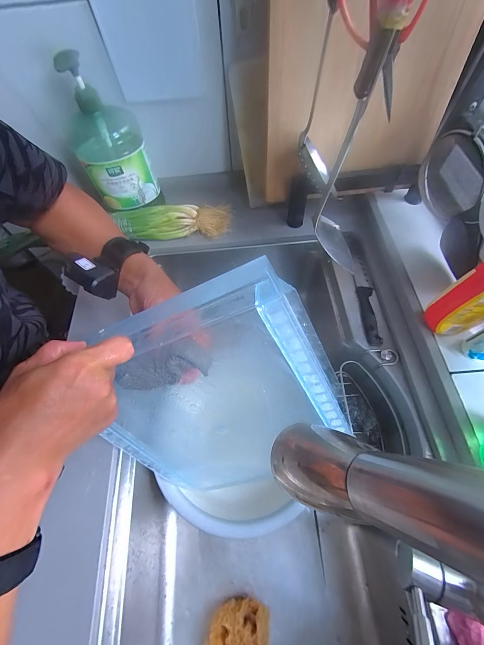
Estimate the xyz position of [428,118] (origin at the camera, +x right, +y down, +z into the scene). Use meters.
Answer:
(0.318, -0.348, 0.477)

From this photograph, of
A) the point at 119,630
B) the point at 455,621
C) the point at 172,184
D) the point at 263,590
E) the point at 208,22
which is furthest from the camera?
the point at 172,184

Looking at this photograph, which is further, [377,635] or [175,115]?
[175,115]

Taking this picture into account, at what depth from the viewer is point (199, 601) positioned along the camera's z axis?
18.99 inches

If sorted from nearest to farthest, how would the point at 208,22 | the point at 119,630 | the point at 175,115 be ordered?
the point at 119,630, the point at 208,22, the point at 175,115

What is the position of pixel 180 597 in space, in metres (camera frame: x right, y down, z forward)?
(-0.107, 0.479, 0.486)

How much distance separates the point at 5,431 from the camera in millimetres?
205

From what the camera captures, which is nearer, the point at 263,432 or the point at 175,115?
the point at 263,432

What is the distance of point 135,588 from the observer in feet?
1.316

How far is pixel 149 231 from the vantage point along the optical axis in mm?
570

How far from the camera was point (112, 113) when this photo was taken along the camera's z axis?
46.7 cm

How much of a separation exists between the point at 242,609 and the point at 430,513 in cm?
55.3

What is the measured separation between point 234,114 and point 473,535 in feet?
2.077

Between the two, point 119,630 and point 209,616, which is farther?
point 209,616

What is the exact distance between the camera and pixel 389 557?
0.474 meters

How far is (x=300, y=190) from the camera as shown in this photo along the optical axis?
536 mm

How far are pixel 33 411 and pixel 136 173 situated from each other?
0.480 meters

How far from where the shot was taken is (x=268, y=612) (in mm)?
470

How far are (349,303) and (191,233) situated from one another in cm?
34.7

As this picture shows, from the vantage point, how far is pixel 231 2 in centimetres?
42.2

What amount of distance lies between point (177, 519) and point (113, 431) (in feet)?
0.975

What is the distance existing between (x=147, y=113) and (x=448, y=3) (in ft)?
1.689

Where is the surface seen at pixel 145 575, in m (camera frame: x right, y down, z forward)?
(-0.150, 0.394, 0.435)
